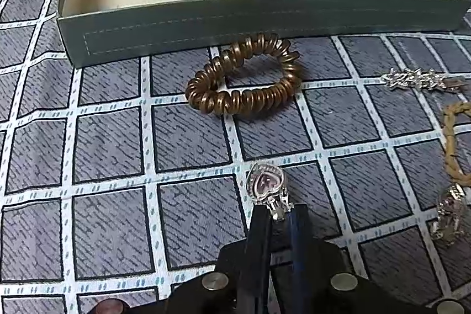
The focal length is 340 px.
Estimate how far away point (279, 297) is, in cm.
12.0
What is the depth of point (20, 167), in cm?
12.4
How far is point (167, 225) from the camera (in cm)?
12.7
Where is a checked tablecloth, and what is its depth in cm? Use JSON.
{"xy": [2, 137], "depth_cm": 13.0}
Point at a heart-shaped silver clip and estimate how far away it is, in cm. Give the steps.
Position in the image: (268, 186)
Edges: (251, 196), (286, 188)
Size in pixels = √((286 - 251)² + (196 - 188)²) = 36 px
Real size ≈ 1.5 cm
Distance = focal length × real size / size in pixels = 340 × 1.5 / 36 = 14.2 cm
